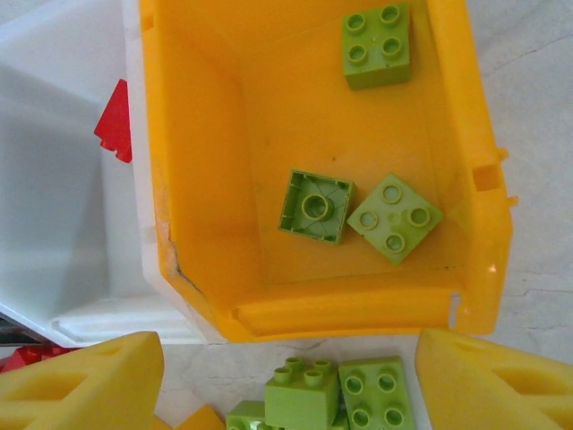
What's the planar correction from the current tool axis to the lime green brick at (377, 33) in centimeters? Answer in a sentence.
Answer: The horizontal and vertical correction to target the lime green brick at (377, 33) is 4.4 centimeters to the right and 7.7 centimeters up.
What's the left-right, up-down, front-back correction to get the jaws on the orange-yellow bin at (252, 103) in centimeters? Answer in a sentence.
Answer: The TCP reaches the orange-yellow bin at (252, 103) after a tool-frame translation of 2.0 centimeters to the left, 4.0 centimeters up and 15.2 centimeters forward.
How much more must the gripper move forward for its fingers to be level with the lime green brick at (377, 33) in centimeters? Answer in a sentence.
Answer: Along the gripper's pointing direction, the lime green brick at (377, 33) lies ahead of the fingertips by 12.3 centimeters.
